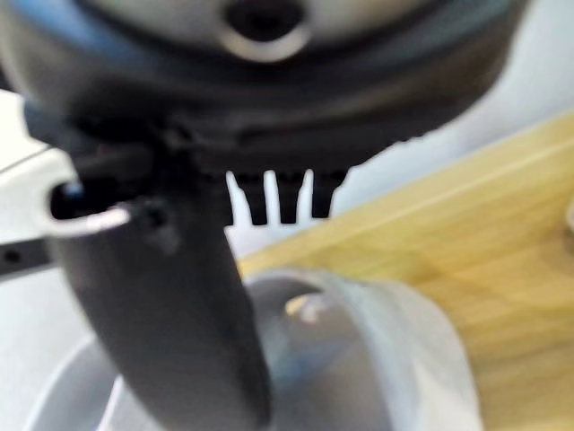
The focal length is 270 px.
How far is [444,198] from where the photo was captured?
0.661ft

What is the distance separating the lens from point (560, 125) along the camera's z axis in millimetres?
186

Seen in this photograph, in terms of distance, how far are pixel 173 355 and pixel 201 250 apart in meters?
0.03

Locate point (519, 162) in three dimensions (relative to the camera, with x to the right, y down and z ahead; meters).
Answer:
(0.167, -0.044, 0.193)

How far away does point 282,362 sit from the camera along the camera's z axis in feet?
0.55

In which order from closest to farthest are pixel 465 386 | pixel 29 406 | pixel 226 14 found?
pixel 226 14 < pixel 465 386 < pixel 29 406

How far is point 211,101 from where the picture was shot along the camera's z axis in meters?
0.05

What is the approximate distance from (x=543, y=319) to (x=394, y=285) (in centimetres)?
8.2

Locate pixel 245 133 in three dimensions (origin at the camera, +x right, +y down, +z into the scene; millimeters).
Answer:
(-8, -17, 52)

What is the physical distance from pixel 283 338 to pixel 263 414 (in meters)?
0.09

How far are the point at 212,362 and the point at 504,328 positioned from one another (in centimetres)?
17.6

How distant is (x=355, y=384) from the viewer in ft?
0.48

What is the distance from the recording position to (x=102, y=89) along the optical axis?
0.05m

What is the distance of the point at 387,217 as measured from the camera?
21.5cm

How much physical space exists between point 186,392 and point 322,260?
6.78 inches

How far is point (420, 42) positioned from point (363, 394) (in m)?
0.15

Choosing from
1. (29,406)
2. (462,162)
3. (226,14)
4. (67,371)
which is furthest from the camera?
(29,406)

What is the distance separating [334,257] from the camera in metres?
0.23

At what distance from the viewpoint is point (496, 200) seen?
0.621 ft

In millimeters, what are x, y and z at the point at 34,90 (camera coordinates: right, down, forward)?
(-44, -24, 47)

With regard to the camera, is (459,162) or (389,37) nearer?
(389,37)

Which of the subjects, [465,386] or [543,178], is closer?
[465,386]

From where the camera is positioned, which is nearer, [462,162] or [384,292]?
[384,292]
